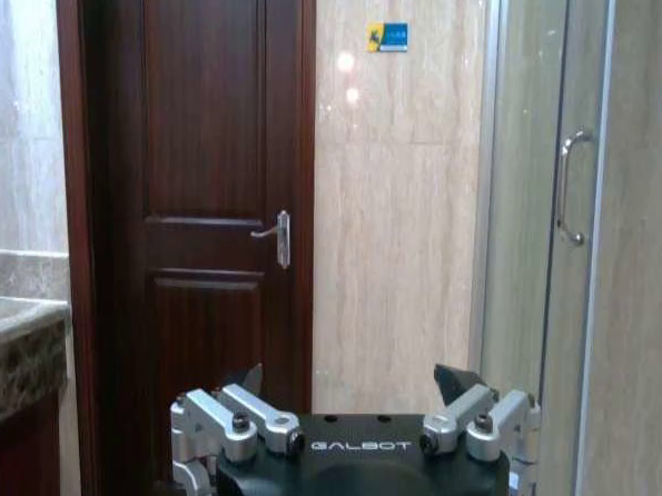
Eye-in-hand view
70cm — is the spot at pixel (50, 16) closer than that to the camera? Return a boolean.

false

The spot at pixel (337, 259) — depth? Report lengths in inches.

Maybe 46.3in.

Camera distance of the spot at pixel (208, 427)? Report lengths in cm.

Its depth is about 14.0cm.

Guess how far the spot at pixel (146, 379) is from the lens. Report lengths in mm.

That's 1361mm.

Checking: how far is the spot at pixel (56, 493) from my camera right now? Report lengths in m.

The camera is 1.305m from the spot at pixel (56, 493).

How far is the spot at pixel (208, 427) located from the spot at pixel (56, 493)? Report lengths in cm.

Looks like 162.6cm.

